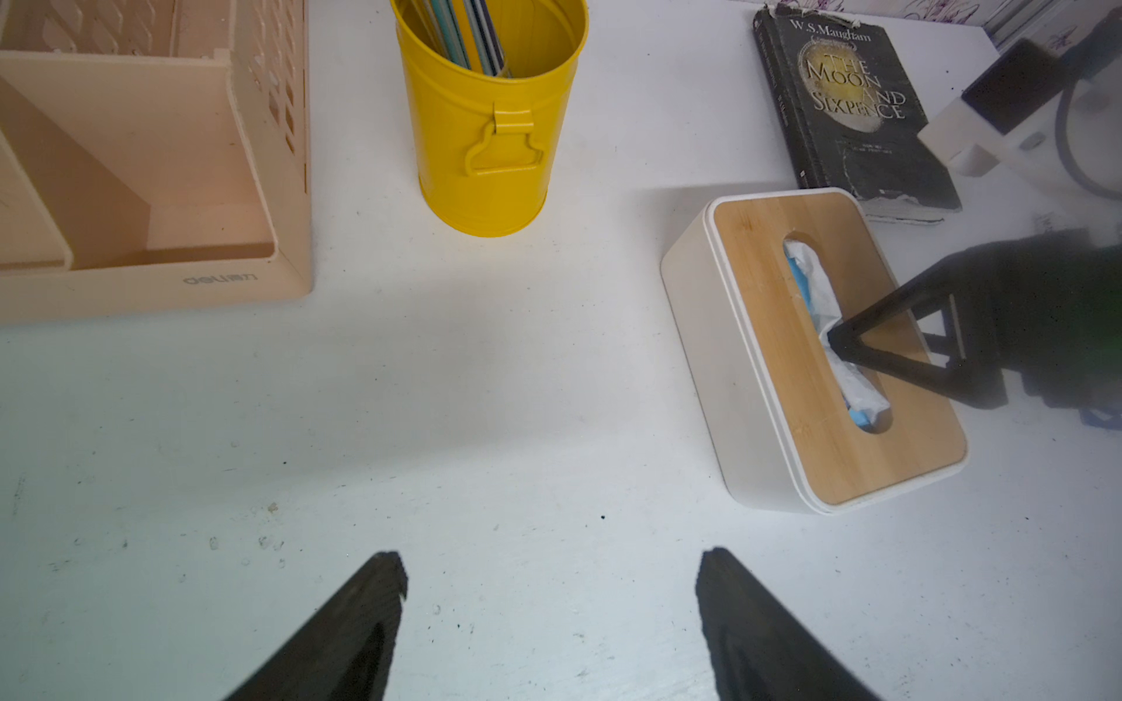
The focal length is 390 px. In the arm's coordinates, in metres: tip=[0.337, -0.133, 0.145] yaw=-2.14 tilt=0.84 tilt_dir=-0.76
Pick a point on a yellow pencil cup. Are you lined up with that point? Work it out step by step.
Yellow pencil cup: at (485, 141)
Spot straight below the gripper: (505, 529)
Error right in the image ≈ -0.023 m
Error up in the image ≈ 0.167 m
Image right, in the arm's axes = (cos(yaw), sin(yaw)) = (cos(-2.14), sin(-2.14)) = (-0.539, -0.842)
Image up, in the arm's axes = (-sin(yaw), cos(yaw)) = (0.842, -0.539)
Move = error right * image right + error up * image up = -0.023 * (-0.539, -0.842) + 0.167 * (0.842, -0.539) = (0.153, -0.071) m
Goal = tip + move = (0.337, -0.133) + (0.153, -0.071) = (0.490, -0.204) m
Distance to move = sqrt(0.153^2 + (-0.071)^2) = 0.169 m
Lined up (within 0.02 m)? 0.169 >= 0.02, so no
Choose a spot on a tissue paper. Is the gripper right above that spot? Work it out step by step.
Tissue paper: at (820, 297)
Spot straight below the gripper: (505, 529)
Error right in the image ≈ 0.178 m
Error up in the image ≈ 0.120 m
Image right, in the arm's axes = (cos(yaw), sin(yaw)) = (cos(-2.14), sin(-2.14)) = (-0.539, -0.842)
Image up, in the arm's axes = (-sin(yaw), cos(yaw)) = (0.842, -0.539)
Move = error right * image right + error up * image up = 0.178 * (-0.539, -0.842) + 0.120 * (0.842, -0.539) = (0.005, -0.215) m
Goal = tip + move = (0.337, -0.133) + (0.005, -0.215) = (0.342, -0.348) m
Distance to move = sqrt(0.005^2 + (-0.215)^2) = 0.215 m
Lined up (within 0.02 m)? 0.215 >= 0.02, so no
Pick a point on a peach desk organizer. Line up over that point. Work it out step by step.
Peach desk organizer: at (152, 183)
Spot straight below the gripper: (505, 529)
Error right in the image ≈ -0.196 m
Error up in the image ≈ 0.165 m
Image right, in the arm's axes = (cos(yaw), sin(yaw)) = (cos(-2.14), sin(-2.14)) = (-0.539, -0.842)
Image up, in the arm's axes = (-sin(yaw), cos(yaw)) = (0.842, -0.539)
Move = error right * image right + error up * image up = -0.196 * (-0.539, -0.842) + 0.165 * (0.842, -0.539) = (0.245, 0.076) m
Goal = tip + move = (0.337, -0.133) + (0.245, 0.076) = (0.582, -0.057) m
Distance to move = sqrt(0.245^2 + 0.076^2) = 0.257 m
Lined up already (within 0.02 m)? 0.257 >= 0.02, so no
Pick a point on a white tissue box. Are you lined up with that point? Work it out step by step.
White tissue box: at (716, 377)
Spot straight below the gripper: (505, 529)
Error right in the image ≈ 0.128 m
Error up in the image ≈ 0.082 m
Image right, in the arm's axes = (cos(yaw), sin(yaw)) = (cos(-2.14), sin(-2.14)) = (-0.539, -0.842)
Image up, in the arm's axes = (-sin(yaw), cos(yaw)) = (0.842, -0.539)
Move = error right * image right + error up * image up = 0.128 * (-0.539, -0.842) + 0.082 * (0.842, -0.539) = (0.000, -0.152) m
Goal = tip + move = (0.337, -0.133) + (0.000, -0.152) = (0.337, -0.285) m
Distance to move = sqrt(0.000^2 + (-0.152)^2) = 0.152 m
Lined up (within 0.02 m)? 0.152 >= 0.02, so no
